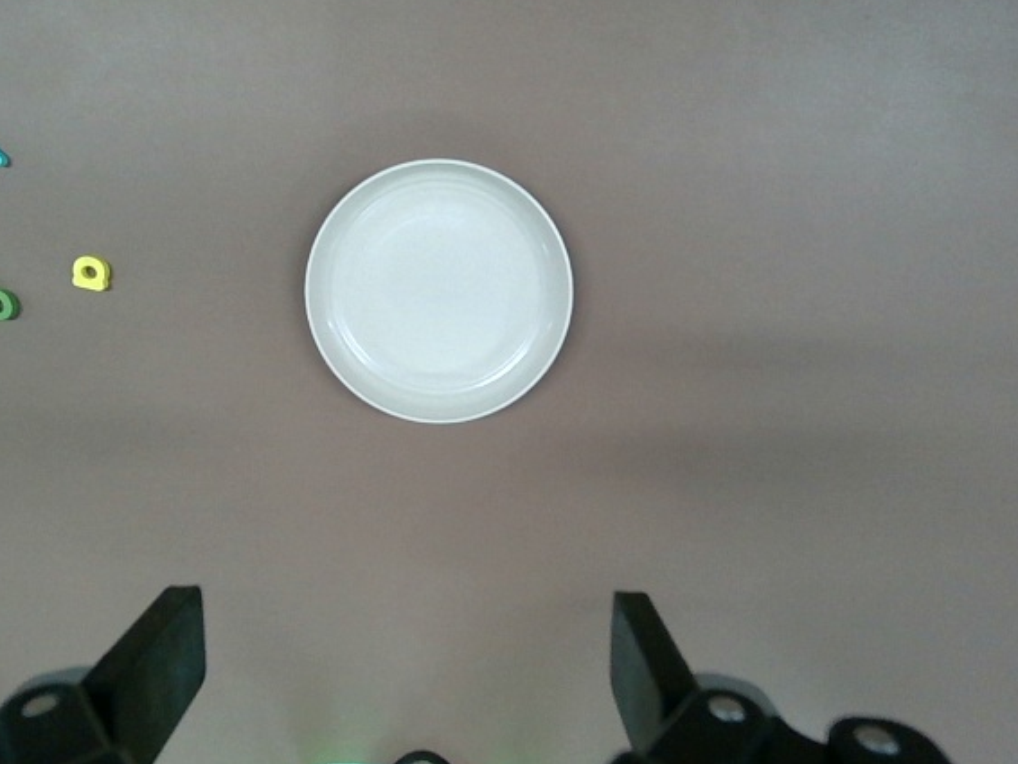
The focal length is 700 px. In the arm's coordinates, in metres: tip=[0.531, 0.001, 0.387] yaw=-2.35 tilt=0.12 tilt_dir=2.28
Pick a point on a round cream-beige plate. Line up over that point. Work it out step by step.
Round cream-beige plate: at (437, 290)
Spot straight below the gripper: (445, 315)
Error right in the image ≈ -0.006 m
Error up in the image ≈ 0.020 m
Image right, in the arm's axes = (cos(yaw), sin(yaw)) = (cos(-2.35), sin(-2.35)) = (-0.703, -0.711)
Image up, in the arm's axes = (-sin(yaw), cos(yaw)) = (0.711, -0.703)
Move = error right · image right + error up · image up = -0.006 · (-0.703, -0.711) + 0.020 · (0.711, -0.703) = (0.018, -0.010) m
Target = tip + move = (0.531, 0.001) + (0.018, -0.010) = (0.549, -0.009) m
Distance to move = √(0.018² + (-0.010)²) = 0.021 m
Lined up already (within 0.02 m)? 0.021 ≥ 0.02, so no
